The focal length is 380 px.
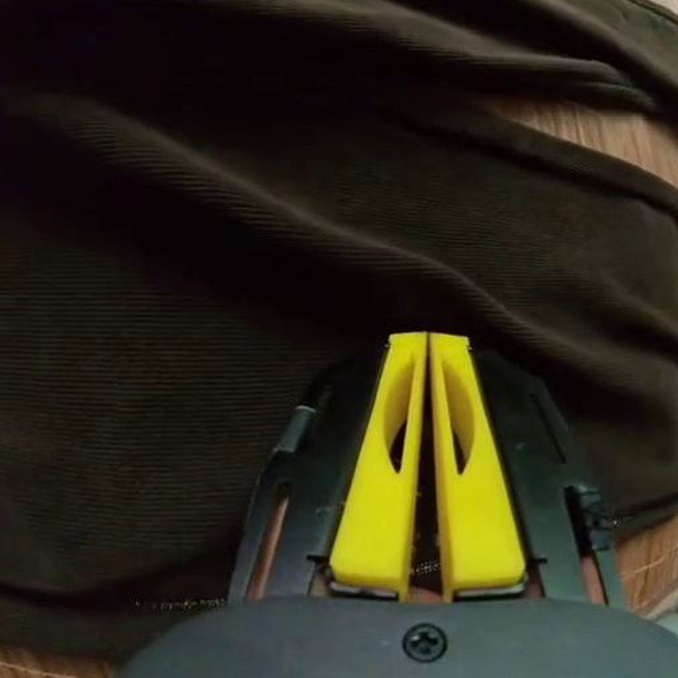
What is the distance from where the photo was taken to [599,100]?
176 mm

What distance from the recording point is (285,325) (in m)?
0.136

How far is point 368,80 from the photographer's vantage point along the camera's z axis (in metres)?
0.146

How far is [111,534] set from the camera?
0.388 ft

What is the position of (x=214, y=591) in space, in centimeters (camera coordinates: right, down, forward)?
(-5.3, 9.5, 12.7)

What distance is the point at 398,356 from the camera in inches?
4.32

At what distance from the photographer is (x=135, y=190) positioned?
0.124 meters

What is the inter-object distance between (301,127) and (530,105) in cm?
13.0

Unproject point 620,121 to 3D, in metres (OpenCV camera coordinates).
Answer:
(0.183, -0.153, 0.185)

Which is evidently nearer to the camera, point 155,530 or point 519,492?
point 519,492

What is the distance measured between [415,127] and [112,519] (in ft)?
0.654

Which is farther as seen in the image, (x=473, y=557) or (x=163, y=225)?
(x=163, y=225)

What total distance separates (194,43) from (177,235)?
7.9cm

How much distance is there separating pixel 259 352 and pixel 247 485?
4.7 cm

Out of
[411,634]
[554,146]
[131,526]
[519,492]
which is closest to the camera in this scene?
[411,634]

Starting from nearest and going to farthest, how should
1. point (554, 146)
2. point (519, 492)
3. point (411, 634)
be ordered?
1. point (411, 634)
2. point (519, 492)
3. point (554, 146)

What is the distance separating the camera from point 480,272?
0.502ft

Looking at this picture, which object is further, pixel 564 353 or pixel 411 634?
pixel 564 353

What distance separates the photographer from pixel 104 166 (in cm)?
12.0

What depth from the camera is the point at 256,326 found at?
0.135m

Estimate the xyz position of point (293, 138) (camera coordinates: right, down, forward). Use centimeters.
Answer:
(-2.1, -7.9, 14.1)

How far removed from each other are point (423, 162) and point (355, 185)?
0.112 ft

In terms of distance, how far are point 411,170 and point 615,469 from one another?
0.184 m
